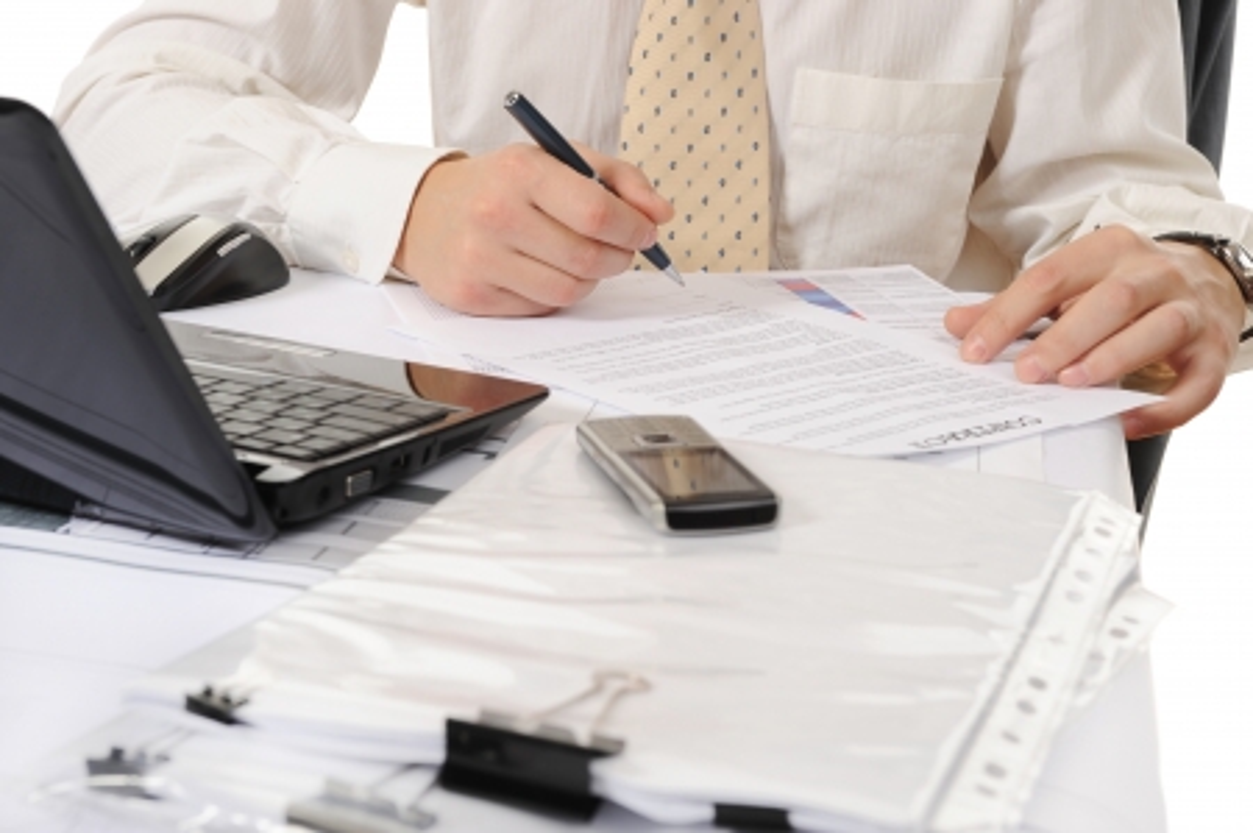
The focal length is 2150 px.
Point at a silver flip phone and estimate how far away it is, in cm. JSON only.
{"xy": [678, 475], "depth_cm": 70.3}
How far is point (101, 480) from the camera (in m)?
0.714
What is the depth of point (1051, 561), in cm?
67.3
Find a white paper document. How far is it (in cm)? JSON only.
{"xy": [769, 369], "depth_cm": 90.0}
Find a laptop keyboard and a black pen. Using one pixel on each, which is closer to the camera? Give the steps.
Laptop keyboard: pixel (304, 413), depth ~ 76.0 cm
Black pen: pixel (574, 162), depth ~ 98.9 cm
Compare the depths: 76.0 < 98.9
Answer: laptop keyboard
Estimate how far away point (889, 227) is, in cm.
126.7
